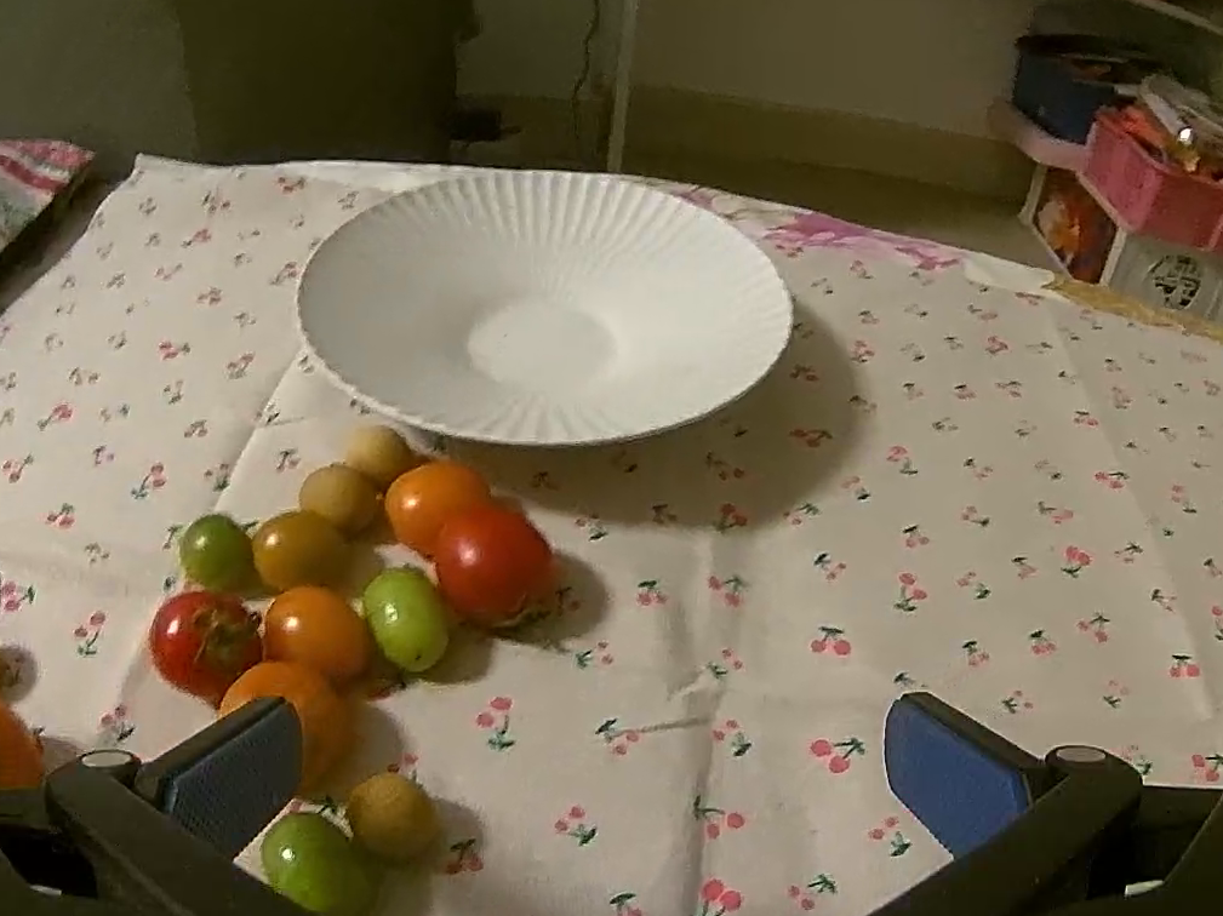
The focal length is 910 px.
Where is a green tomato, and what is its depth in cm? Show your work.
Position in the image: (401, 601)
Opposite edges: (390, 570), (426, 670)
Span in the image = √((426 - 390)² + (670 - 570)²) = 106 px
Physical span ≈ 3.4 cm
Distance from the camera = focal length × physical span / span in the image = 910 × 3.4 / 106 = 29.2 cm
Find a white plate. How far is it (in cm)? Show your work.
Position in the image: (489, 305)
Opposite edges: (297, 299), (790, 318)
Span in the image = √((790 - 297)² + (318 - 299)²) = 493 px
Physical span ≈ 20.5 cm
Distance from the camera = focal length × physical span / span in the image = 910 × 20.5 / 493 = 37.8 cm
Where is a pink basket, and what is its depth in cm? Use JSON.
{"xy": [1161, 202], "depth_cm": 95.6}
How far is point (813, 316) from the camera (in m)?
0.446
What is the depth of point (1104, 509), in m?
0.360
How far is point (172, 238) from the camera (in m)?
0.461
